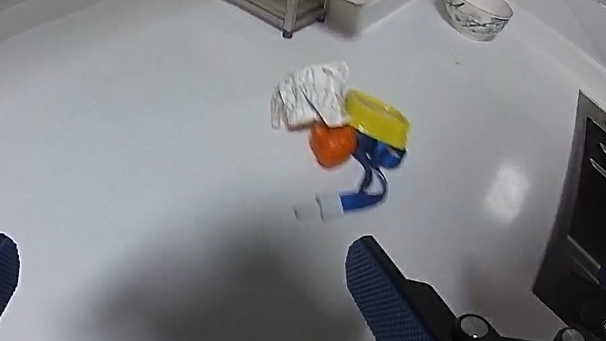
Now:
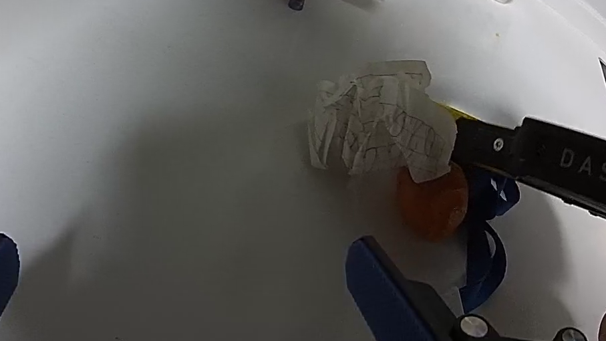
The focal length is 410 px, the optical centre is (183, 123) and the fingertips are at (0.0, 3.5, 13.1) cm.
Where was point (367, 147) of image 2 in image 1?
[298, 108]
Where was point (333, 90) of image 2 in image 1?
[286, 82]
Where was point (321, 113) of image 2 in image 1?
[276, 93]
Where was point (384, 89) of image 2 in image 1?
[310, 75]
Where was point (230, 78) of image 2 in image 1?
[229, 75]
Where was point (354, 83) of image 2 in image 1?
[292, 75]
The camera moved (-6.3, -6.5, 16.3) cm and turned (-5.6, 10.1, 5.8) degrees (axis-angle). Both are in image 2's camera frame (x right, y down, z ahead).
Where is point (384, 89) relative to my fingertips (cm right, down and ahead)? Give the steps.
Same point in image 1: (310, 75)
Lens distortion: too large to triangulate
Depth by eye ≈ 17.9 cm
Right of the camera ≈ 9.6 cm
Down from the camera ≈ -1.6 cm
Offset = (right, down, depth) − fingertips = (9.6, -1.6, 17.9) − (0.0, 3.5, 13.1) = (9.6, -5.1, 4.8) cm
Is that point where the fingertips would close? no
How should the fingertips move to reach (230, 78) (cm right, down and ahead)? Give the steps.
Same point in image 1: (229, 75)
Lens distortion: small
Without the rotation = (229, 75) rotated by (5.6, -10.1, -5.8) degrees = (150, 33)
Disparity in x = 150 − 230 = -80 px
Pixels from centre = 150 − 183 = -33 px
Depth = (focal length × move right − pixels from centre × move ahead) ÷ disparity = (410 × (-6.3) − (-33) × 16.3) ÷ (-80) = (-2583 − (-537.9)) ÷ (-80) = -2045.1 ÷ (-80) = 25.6 cm
Right of the camera = (x − centre x) × depth ÷ focal length = (230 − 183) × 25.6 ÷ 410 = 2.9 cm
Down from the camera = (y − centre y) × depth ÷ focal length = (78 − 123) × 25.6 ÷ 410 = -2.8 cm
Offset = (right, down, depth) − fingertips = (2.9, -2.8, 25.6) − (0.0, 3.5, 13.1) = (2.9, -6.3, 12.5) cm
Is that point where the fingertips would close? no
